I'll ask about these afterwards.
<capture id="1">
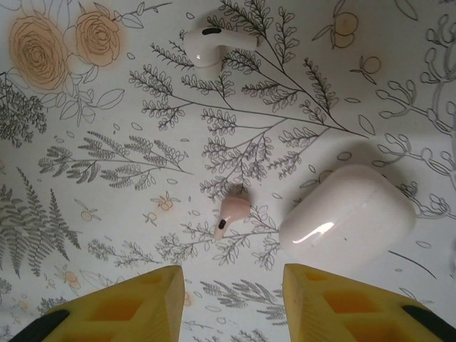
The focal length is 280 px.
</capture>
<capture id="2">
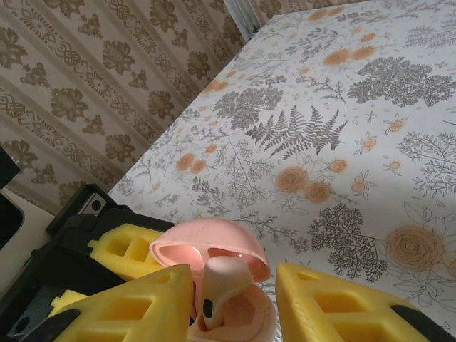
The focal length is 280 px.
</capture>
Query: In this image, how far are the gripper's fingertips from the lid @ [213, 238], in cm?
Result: 1.4 centimeters.
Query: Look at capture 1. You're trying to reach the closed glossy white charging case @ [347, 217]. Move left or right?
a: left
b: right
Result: b: right
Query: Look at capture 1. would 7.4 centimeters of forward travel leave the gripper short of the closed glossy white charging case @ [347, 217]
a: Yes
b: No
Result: b: No
